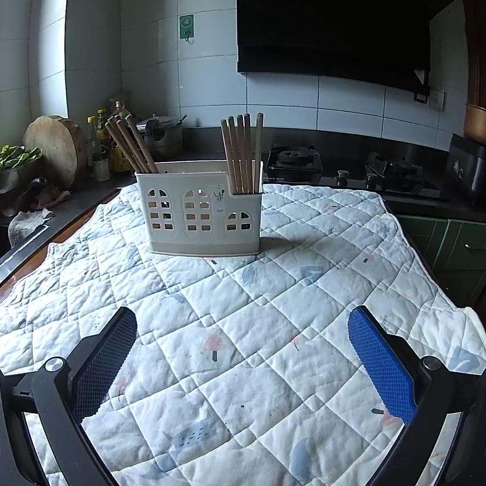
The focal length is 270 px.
Prompt: The cream plastic utensil holder seen at (192, 213) — how wide is it in reality?
(1) 29 cm (2) 19 cm
Response: 2

Prompt: Looking at this photo, what's the depth of the range hood seen at (378, 34)?
(1) 45 cm (2) 26 cm (3) 15 cm (4) 77 cm
Response: 4

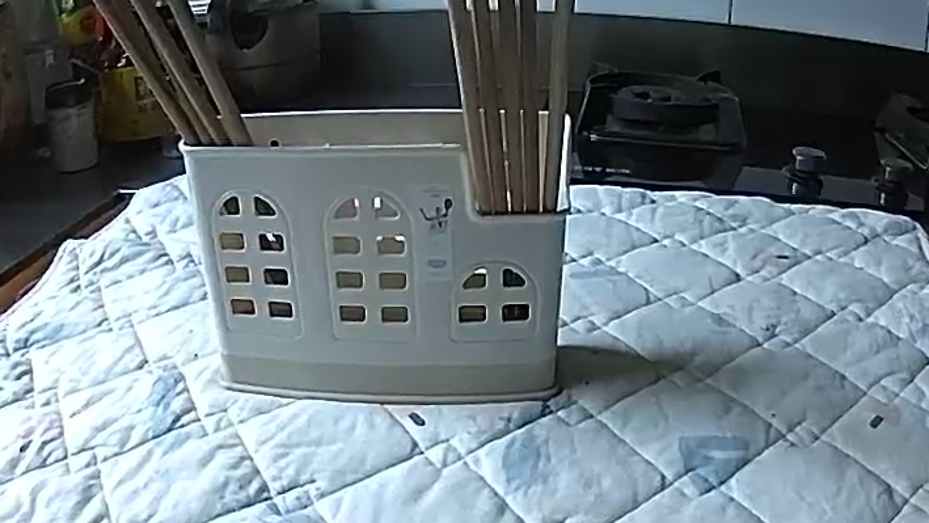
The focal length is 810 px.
Prompt: Looking at this photo, what's the depth of the cream plastic utensil holder seen at (355, 275)?
(1) 187 cm (2) 86 cm (3) 40 cm
Response: 3

